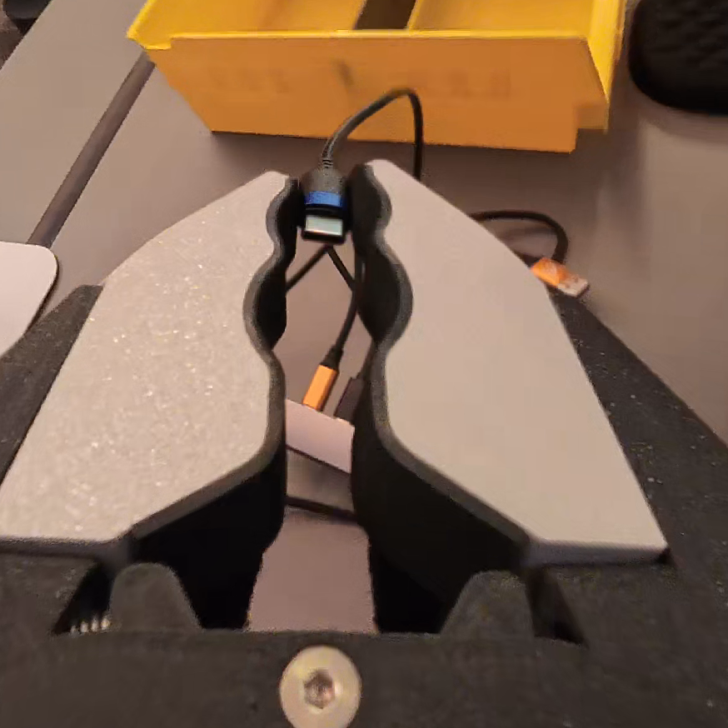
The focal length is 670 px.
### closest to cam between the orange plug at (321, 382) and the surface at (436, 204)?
the surface at (436, 204)

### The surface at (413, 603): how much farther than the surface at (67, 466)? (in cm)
It's 25.4 centimetres deeper.

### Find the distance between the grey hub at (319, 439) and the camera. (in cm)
It's 32.7 centimetres away.

